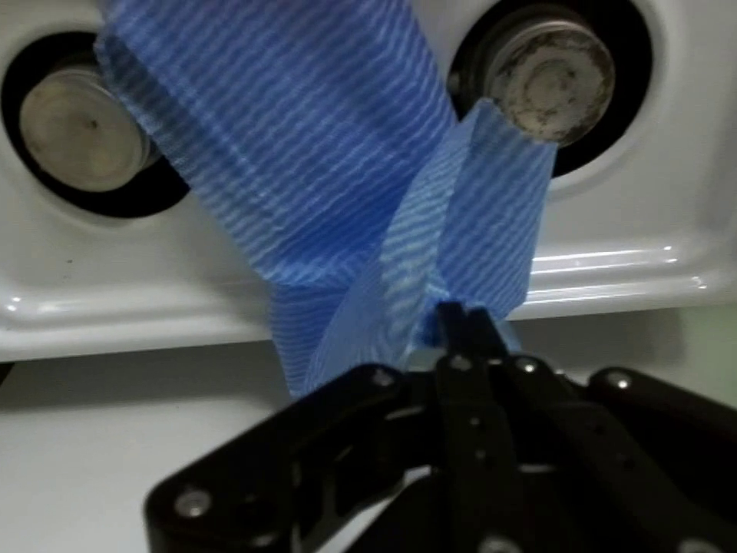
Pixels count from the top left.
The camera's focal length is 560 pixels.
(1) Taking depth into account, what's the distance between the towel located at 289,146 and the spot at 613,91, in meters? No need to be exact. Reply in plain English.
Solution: The distance separating the towel located at 289,146 and the spot at 613,91 is roughly 0.17 m.
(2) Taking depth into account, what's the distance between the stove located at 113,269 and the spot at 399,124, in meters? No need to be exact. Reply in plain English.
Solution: The distance separating the stove located at 113,269 and the spot at 399,124 is roughly 0.20 m.
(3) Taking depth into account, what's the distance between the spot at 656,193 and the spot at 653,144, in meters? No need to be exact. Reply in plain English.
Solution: The distance separating the spot at 656,193 and the spot at 653,144 is roughly 0.03 m.
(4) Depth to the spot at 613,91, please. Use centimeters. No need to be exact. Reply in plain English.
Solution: The estimated depth of the spot at 613,91 from the camera is 29 cm.
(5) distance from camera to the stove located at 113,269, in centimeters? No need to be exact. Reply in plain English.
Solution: The stove located at 113,269 has a depth from the camera of 34 cm.
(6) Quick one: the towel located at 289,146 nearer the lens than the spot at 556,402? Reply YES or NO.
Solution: NO
